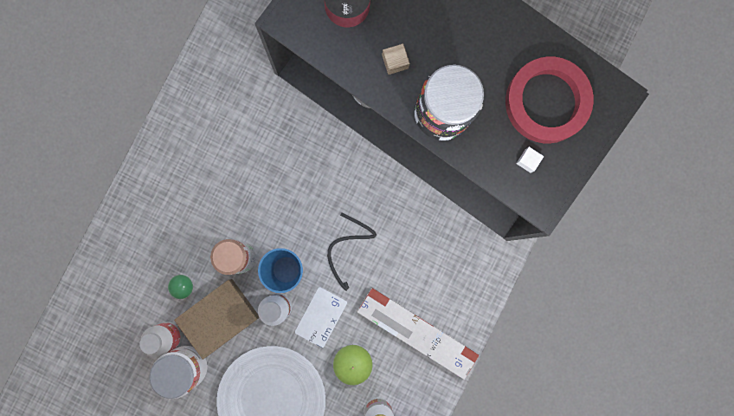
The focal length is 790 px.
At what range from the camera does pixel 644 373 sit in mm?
1941

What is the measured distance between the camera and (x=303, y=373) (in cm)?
128.6

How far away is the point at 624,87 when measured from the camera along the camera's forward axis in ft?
3.456

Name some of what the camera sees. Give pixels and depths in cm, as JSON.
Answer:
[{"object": "cube", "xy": [530, 159], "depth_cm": 102.2}, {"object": "cup", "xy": [280, 270], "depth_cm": 130.4}, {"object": "card", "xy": [320, 317], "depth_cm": 130.3}]

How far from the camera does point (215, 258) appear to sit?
1173mm

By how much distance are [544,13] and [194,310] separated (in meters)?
0.765

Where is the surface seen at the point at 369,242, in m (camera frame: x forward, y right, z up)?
(1.314, 0.004, -0.057)

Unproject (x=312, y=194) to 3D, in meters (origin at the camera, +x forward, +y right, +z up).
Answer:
(1.317, -0.090, 0.022)

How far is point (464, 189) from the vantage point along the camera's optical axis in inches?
51.78

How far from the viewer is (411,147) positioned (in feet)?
4.323

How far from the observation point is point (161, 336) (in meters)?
1.199

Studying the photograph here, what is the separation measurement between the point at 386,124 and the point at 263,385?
0.474 m

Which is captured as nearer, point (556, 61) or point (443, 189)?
point (556, 61)

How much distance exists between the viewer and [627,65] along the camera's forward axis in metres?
1.991

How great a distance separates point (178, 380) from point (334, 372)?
245 millimetres

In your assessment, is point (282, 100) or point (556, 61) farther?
point (282, 100)

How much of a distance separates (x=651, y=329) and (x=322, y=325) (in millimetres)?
1014
